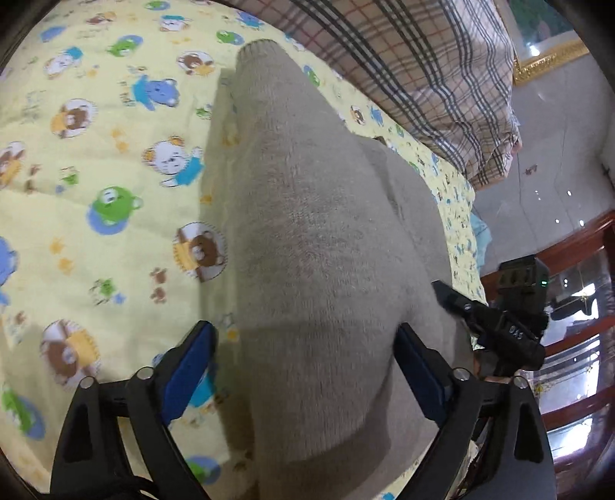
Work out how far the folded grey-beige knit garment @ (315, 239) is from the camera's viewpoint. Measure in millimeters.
88 millimetres
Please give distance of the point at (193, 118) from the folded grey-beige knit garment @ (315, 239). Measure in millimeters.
112 millimetres
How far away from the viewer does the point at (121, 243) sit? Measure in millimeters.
84 millimetres
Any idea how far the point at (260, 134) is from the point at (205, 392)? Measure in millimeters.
126 millimetres
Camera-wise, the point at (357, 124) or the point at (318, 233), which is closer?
the point at (318, 233)
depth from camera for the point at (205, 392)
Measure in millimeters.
93 millimetres
